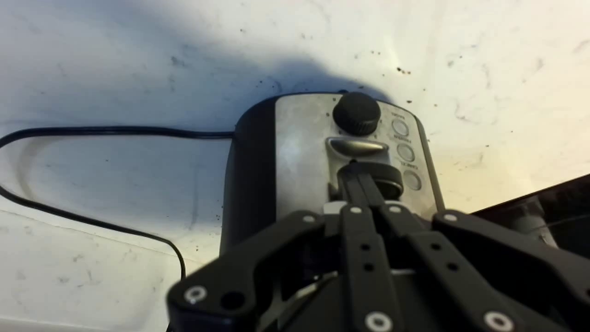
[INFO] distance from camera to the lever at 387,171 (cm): 19.0
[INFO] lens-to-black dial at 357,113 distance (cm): 20.0
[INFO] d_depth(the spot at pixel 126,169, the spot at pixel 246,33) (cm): 11.7
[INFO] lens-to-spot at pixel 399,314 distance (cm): 7.1
